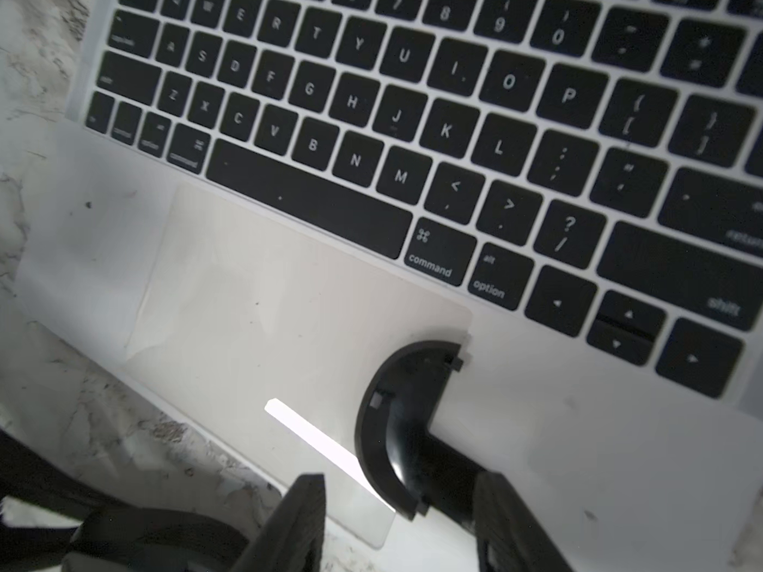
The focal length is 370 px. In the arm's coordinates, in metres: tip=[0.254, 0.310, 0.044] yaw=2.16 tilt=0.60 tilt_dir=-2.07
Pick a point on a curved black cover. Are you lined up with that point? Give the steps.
Curved black cover: pixel (396, 413)
Spot straight below the gripper: (431, 460)
Offset right in the image: about -0.011 m
Offset up in the image: about 0.014 m
Image right, in the arm's axes = (cos(yaw), sin(yaw)) = (cos(2.16), sin(2.16)) = (-0.556, 0.831)
Image up, in the arm's axes = (-sin(yaw), cos(yaw)) = (-0.831, -0.556)
Move = offset right * image right + offset up * image up = -0.011 * (-0.556, 0.831) + 0.014 * (-0.831, -0.556) = (-0.006, -0.017) m
Target = tip + move = (0.254, 0.310) + (-0.006, -0.017) = (0.248, 0.293) m
Length of the move = sqrt((-0.006)^2 + (-0.017)^2) = 0.018 m
Lined up (within 0.02 m)? 0.018 < 0.02, so yes
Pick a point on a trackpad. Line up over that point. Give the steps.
Trackpad: pixel (261, 316)
Spot straight below the gripper: (431, 460)
Offset right in the image: about -0.068 m
Offset up in the image: about 0.044 m
Image right, in the arm's axes = (cos(yaw), sin(yaw)) = (cos(2.16), sin(2.16)) = (-0.556, 0.831)
Image up, in the arm's axes = (-sin(yaw), cos(yaw)) = (-0.831, -0.556)
Move = offset right * image right + offset up * image up = -0.068 * (-0.556, 0.831) + 0.044 * (-0.831, -0.556) = (0.001, -0.081) m
Target = tip + move = (0.254, 0.310) + (0.001, -0.081) = (0.255, 0.229) m
Length of the move = sqrt(0.001^2 + (-0.081)^2) = 0.081 m
Lined up before moving (within 0.02 m)? 0.081 >= 0.02, so no
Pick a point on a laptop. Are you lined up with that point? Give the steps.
Laptop: pixel (430, 108)
Spot straight below the gripper: (431, 460)
Offset right in the image: about 0.000 m
Offset up in the image: about 0.112 m
Image right, in the arm's axes = (cos(yaw), sin(yaw)) = (cos(2.16), sin(2.16)) = (-0.556, 0.831)
Image up, in the arm's axes = (-sin(yaw), cos(yaw)) = (-0.831, -0.556)
Move = offset right * image right + offset up * image up = 0.000 * (-0.556, 0.831) + 0.112 * (-0.831, -0.556) = (-0.093, -0.062) m
Target = tip + move = (0.254, 0.310) + (-0.093, -0.062) = (0.161, 0.248) m
Length of the move = sqrt((-0.093)^2 + (-0.062)^2) = 0.112 m
Lined up (within 0.02 m)? 0.112 >= 0.02, so no
